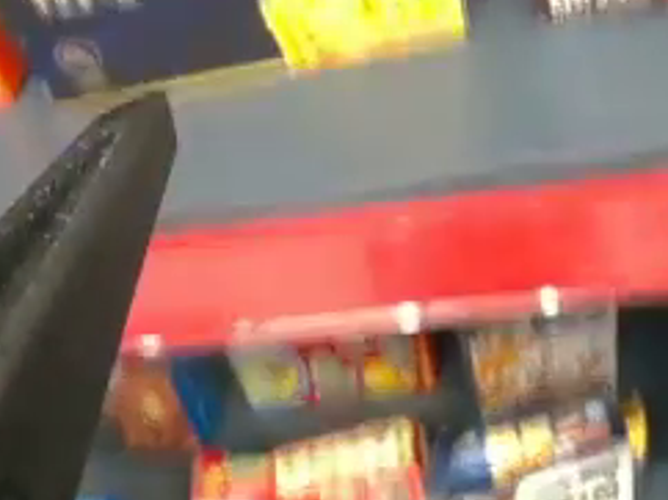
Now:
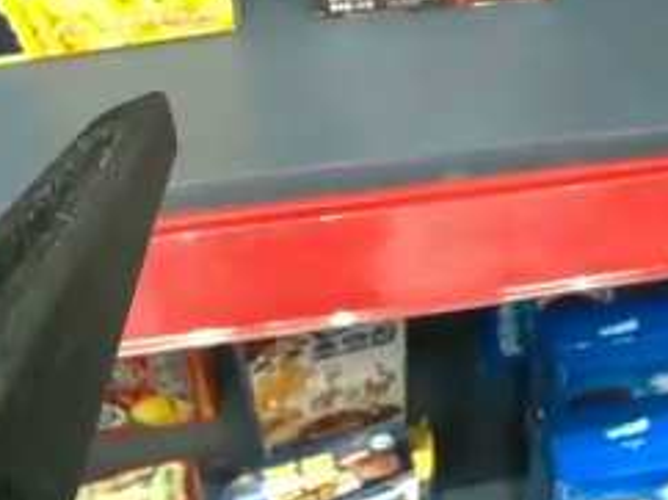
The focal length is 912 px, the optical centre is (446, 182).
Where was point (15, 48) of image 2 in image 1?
[278, 55]
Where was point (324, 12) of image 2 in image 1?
[545, 14]
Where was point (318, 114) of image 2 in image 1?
[540, 108]
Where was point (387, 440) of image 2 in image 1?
[600, 412]
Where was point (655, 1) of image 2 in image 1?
out of view
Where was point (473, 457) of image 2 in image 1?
out of view
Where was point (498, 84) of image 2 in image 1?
out of view
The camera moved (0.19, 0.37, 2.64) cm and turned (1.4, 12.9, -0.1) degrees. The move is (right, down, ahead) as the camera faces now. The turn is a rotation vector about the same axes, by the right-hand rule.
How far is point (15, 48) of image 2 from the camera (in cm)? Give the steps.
In image 1: (278, 55)
Lens distortion: small
With the camera's turn undone = (278, 55) rotated by (-1.4, -12.9, 0.1) degrees = (54, 69)
Disparity in x = 54 - 15 = 39 px
Pixels from centre = 54 - 446 = -392 px
Depth = (focal length · move right - pixels from centre · move ahead) / disparity = (912 · 0.19 - (-392) · 2.64) / 39 = (173.28 - (-1034.88)) / 39 = 1208.16 / 39 = 31.0 cm
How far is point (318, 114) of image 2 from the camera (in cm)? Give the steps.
In image 1: (540, 108)
Lens distortion: small
With the camera's turn undone = (540, 108) rotated by (-1.4, -12.9, 0.1) degrees = (334, 130)
Disparity in x = 334 - 318 = 16 px
Pixels from centre = 334 - 446 = -112 px
Depth = (focal length · move right - pixels from centre · move ahead) / disparity = (912 · 0.19 - (-112) · 2.64) / 16 = (173.28 - (-295.68)) / 16 = 468.96 / 16 = 29.3 cm
